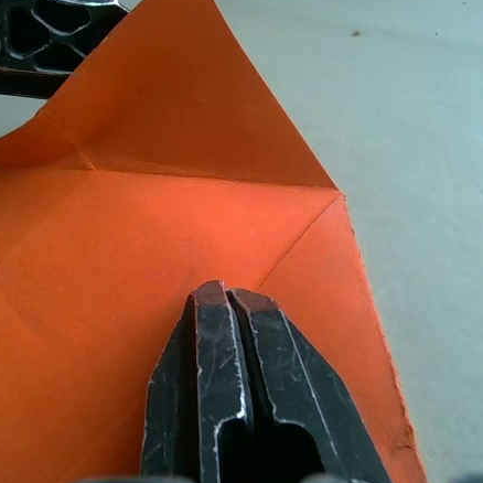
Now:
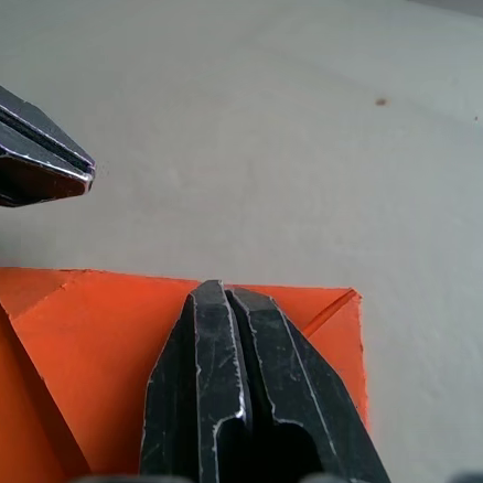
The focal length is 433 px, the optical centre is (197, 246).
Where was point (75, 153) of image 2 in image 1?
moved
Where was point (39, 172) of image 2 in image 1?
moved
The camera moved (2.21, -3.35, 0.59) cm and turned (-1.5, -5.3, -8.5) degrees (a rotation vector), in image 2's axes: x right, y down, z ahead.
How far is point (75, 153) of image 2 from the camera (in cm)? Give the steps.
Same point in image 1: it moved, so can't triangulate
Depth by eye ≈ 10.5 cm
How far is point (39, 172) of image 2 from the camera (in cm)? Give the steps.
Same point in image 1: it moved, so can't triangulate
Depth by eye ≈ 10.2 cm
